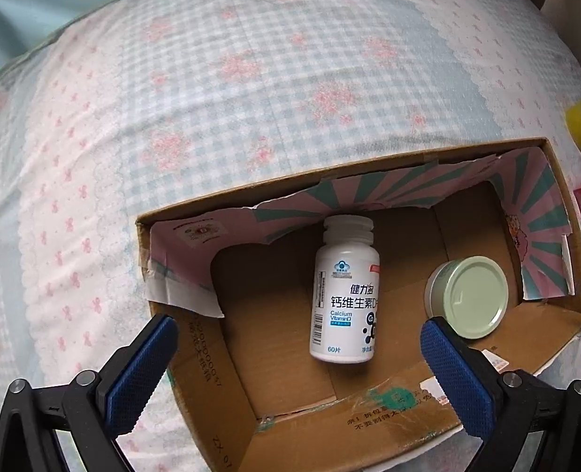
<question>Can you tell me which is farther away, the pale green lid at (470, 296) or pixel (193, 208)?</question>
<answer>The pale green lid at (470, 296)</answer>
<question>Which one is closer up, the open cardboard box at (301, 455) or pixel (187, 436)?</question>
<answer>The open cardboard box at (301, 455)</answer>
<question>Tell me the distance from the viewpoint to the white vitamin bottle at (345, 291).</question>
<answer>18.9 centimetres</answer>
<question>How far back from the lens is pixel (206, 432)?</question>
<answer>13.0 centimetres</answer>
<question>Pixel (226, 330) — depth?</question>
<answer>22.2 centimetres</answer>
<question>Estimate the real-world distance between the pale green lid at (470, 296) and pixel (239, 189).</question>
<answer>19.1 centimetres</answer>
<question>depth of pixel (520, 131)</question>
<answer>26.3 centimetres</answer>
